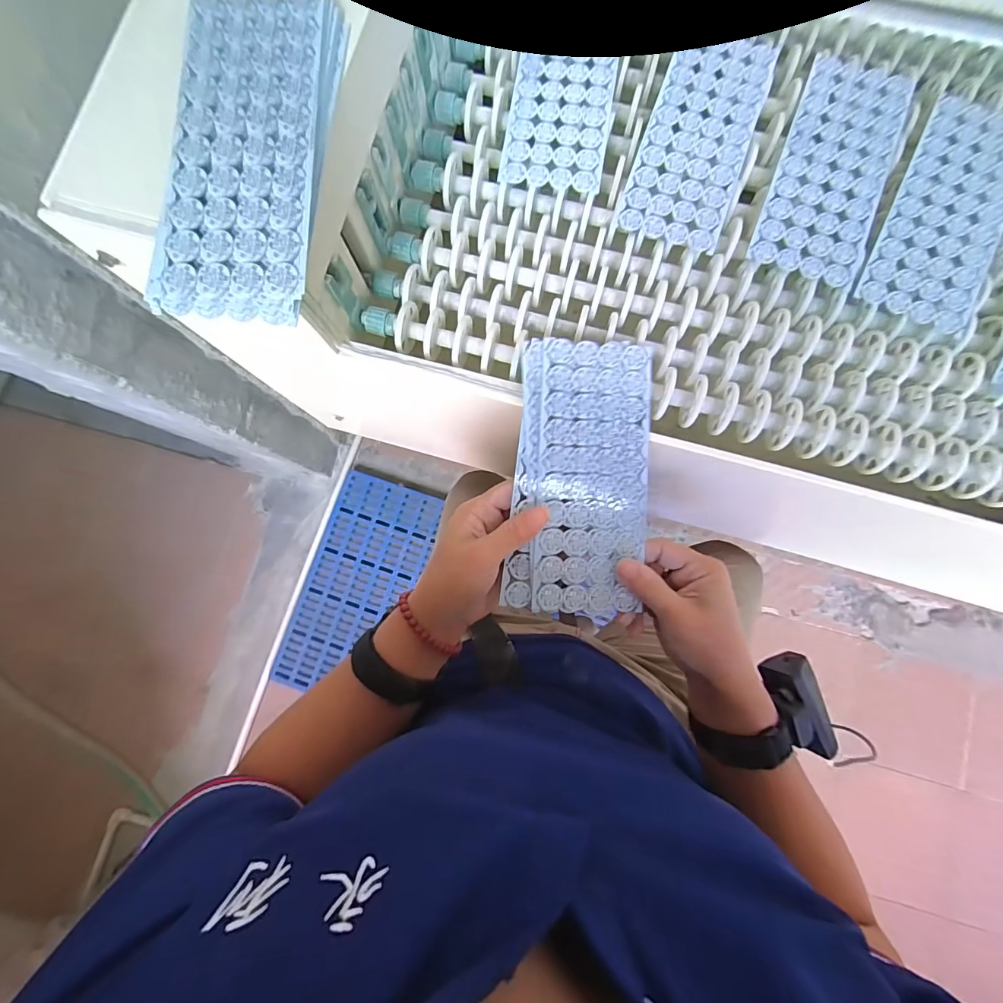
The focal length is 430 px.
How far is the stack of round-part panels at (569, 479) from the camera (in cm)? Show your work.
Edges: (594, 342), (569, 615)
Physical size ≈ 20.2 cm
Size in the image = √((594 − 569)² + (615 − 342)²) = 274 px
Distance = focal length × physical size ÷ size in the image = 430 × 20.2 ÷ 274 = 31.7 cm
